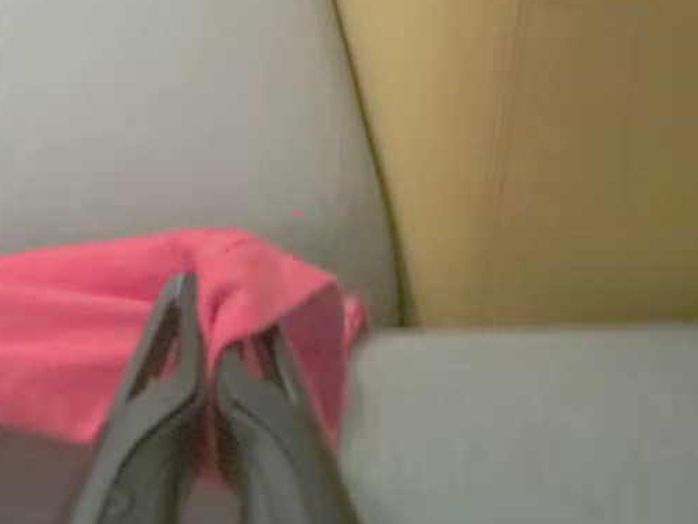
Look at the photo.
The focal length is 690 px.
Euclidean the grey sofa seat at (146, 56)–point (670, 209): 41 cm
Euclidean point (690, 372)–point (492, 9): 18 cm
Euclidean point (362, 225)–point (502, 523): 26 cm
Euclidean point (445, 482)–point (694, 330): 17 cm
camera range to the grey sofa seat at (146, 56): 57 cm
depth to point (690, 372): 32 cm
